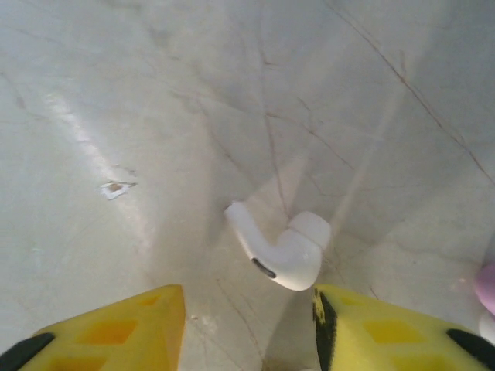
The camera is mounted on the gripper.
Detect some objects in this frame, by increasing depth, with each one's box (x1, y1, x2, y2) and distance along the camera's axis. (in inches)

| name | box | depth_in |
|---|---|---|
| white round object | [288, 212, 331, 250] | 3.7 |
| white wireless earbud | [224, 202, 331, 291] | 3.7 |

